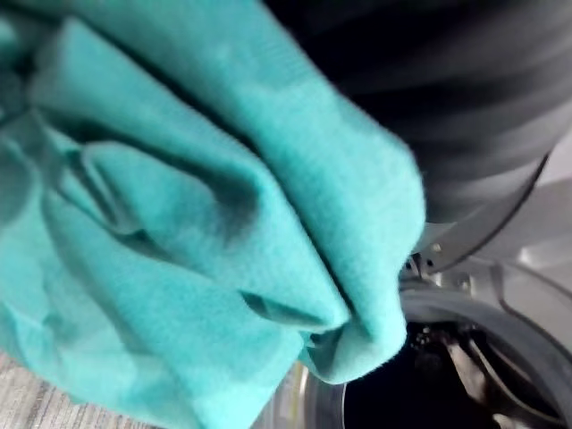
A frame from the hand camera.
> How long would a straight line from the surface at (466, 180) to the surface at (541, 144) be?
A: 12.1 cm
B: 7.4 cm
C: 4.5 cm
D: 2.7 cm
D: 2.7 cm
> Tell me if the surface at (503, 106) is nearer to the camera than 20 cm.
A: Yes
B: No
A: Yes
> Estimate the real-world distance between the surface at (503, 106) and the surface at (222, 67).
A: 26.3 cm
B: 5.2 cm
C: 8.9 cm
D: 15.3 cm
C: 8.9 cm
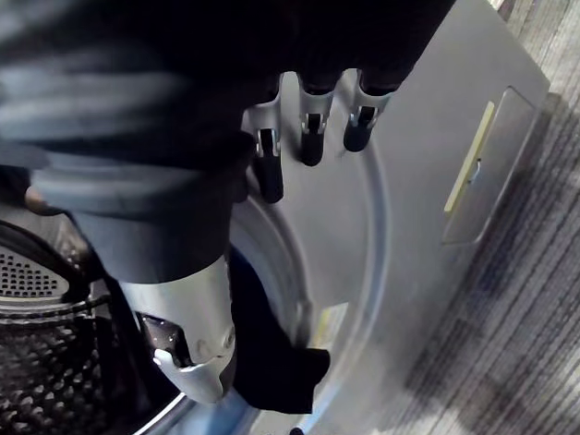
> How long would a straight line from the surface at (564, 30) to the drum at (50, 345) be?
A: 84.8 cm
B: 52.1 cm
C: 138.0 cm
A: 84.8 cm
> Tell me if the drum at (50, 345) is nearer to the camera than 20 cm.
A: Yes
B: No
B: No
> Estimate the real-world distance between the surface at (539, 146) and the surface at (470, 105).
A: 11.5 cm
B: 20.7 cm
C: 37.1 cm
B: 20.7 cm
